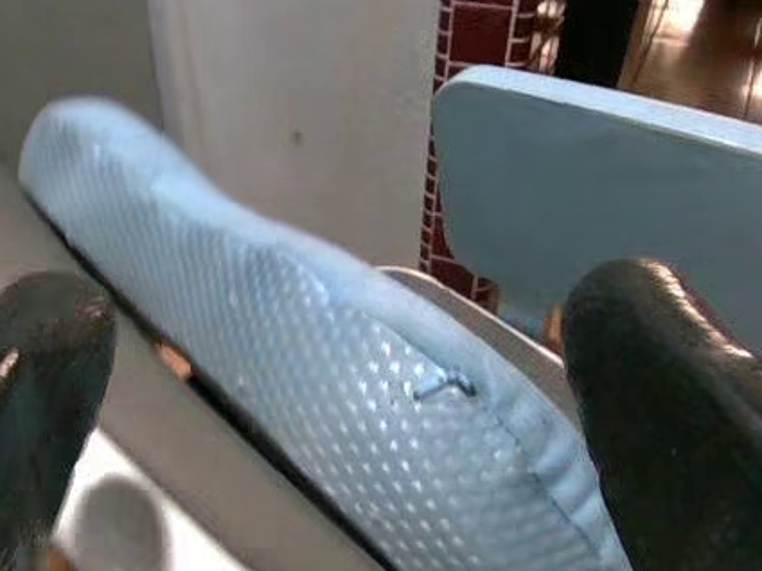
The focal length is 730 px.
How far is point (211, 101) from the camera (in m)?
0.856
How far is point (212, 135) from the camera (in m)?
0.875
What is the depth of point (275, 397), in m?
0.243
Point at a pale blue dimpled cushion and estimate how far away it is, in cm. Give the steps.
Pixel: (331, 381)
Edge pixels: (291, 473), (442, 310)
Apparent size = √((442 − 291)² + (473 − 310)²) = 222 px
Actual size ≈ 7.2 cm
Distance = focal length × actual size / apparent size = 730 × 7.2 / 222 = 23.7 cm
